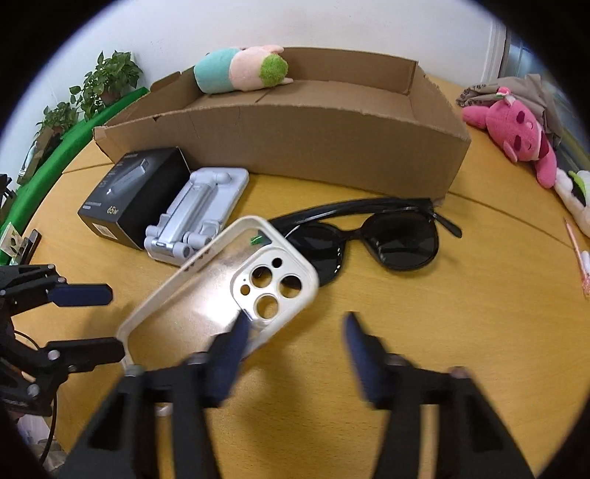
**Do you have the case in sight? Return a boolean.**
True

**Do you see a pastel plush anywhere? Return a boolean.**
True

